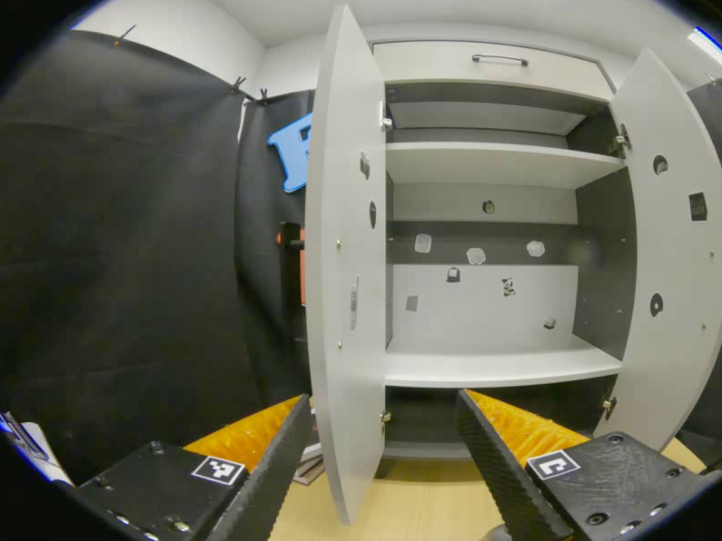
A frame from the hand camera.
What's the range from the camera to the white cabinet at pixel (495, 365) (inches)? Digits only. 18.4
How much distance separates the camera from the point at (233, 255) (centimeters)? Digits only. 95.5
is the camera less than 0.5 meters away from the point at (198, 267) no
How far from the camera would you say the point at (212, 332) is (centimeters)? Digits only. 86.7
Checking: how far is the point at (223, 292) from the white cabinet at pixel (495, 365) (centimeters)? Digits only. 85.3
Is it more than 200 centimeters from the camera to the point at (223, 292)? no
